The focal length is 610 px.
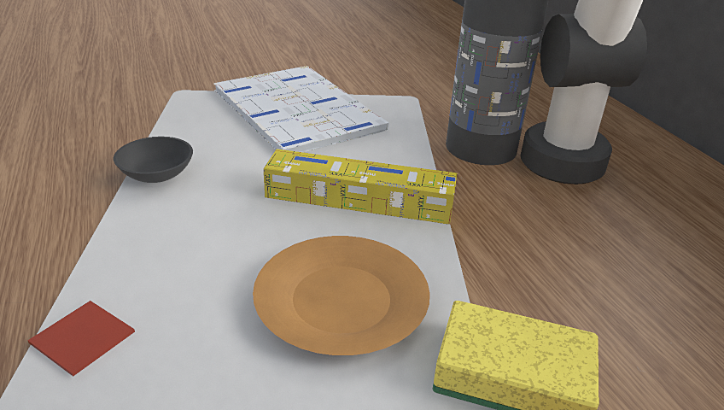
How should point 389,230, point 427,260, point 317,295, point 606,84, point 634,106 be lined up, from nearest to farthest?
point 317,295, point 427,260, point 389,230, point 606,84, point 634,106

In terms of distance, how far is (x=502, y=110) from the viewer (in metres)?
0.681

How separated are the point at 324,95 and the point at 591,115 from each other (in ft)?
1.154

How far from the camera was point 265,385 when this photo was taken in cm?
43.7

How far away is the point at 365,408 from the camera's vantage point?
42.4 cm

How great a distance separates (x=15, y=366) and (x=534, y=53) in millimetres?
565

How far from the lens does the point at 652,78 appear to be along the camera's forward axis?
2.754ft

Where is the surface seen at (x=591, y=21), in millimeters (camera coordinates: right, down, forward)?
(228, -182, 605)

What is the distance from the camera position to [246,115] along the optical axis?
2.571 ft

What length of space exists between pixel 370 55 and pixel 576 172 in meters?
0.455

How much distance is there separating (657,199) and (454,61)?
1.448 feet

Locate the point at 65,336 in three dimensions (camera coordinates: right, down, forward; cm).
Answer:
(-22.6, 10.1, 46.3)

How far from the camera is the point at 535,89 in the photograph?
919mm

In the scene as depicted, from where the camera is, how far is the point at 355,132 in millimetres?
755

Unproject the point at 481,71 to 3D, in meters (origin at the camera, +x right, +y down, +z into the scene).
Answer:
(0.130, -0.146, 0.662)

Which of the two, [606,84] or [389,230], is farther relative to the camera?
[606,84]

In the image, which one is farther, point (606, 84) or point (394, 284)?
point (606, 84)

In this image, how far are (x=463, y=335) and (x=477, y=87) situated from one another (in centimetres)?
32.6

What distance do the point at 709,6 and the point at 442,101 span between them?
0.346 meters

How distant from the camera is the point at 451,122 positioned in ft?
2.388

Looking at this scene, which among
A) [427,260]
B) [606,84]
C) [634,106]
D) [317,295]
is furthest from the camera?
[634,106]

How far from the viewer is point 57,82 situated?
0.868 m

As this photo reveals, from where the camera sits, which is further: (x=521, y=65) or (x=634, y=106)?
(x=634, y=106)
